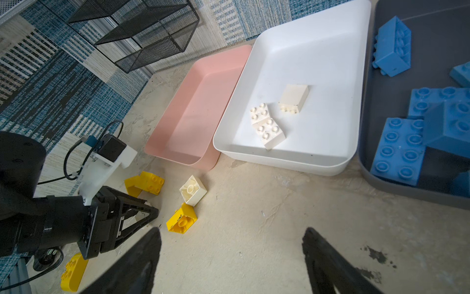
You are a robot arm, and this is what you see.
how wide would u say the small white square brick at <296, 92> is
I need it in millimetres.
35 mm.
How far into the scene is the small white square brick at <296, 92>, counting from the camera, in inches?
10.0 in.
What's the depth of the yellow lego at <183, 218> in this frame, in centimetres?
24.3 cm.
